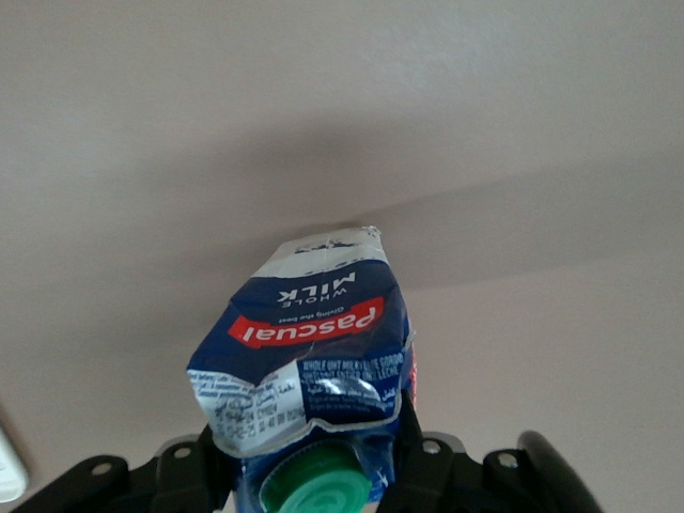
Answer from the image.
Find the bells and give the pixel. I can't spot any bells.
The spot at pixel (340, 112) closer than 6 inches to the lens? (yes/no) no
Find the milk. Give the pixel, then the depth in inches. (310, 353), 4.5 inches
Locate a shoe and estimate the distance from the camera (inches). I can't spot any shoe.
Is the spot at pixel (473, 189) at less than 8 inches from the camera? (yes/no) no
